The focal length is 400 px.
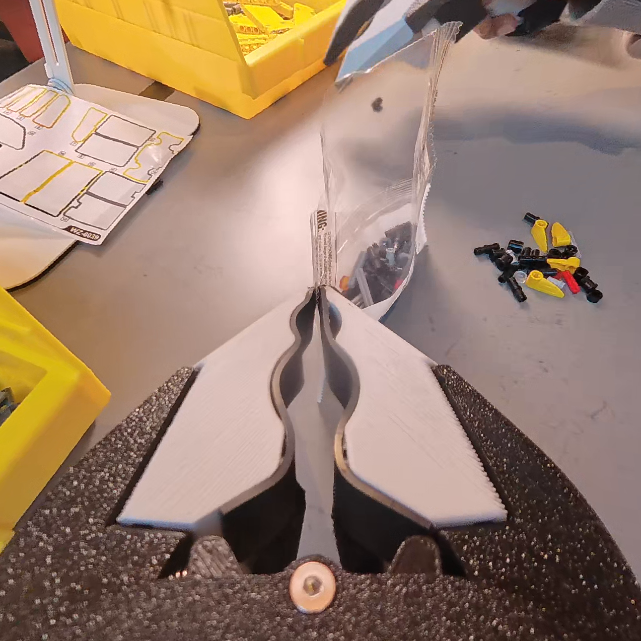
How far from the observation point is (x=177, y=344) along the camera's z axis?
0.23 m

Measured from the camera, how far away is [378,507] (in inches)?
2.64

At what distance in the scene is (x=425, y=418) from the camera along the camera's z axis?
3.24 inches

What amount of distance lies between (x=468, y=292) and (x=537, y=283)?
0.04m

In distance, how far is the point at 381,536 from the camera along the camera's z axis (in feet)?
0.23

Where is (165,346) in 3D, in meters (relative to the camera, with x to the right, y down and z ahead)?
(-0.090, 0.016, 0.231)

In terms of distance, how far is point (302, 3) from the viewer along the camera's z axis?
1.493 feet

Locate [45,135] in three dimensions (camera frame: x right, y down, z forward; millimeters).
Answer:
(-216, -144, 322)

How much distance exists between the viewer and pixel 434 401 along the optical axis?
87 millimetres

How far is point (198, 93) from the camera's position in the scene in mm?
374

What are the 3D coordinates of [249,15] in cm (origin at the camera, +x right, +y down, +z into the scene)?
(-7.7, -32.7, 44.6)

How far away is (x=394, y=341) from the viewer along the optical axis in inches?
4.17

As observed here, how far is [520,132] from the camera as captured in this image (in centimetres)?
33.7

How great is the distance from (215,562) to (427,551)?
3.1cm

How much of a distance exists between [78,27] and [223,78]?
20.2 cm
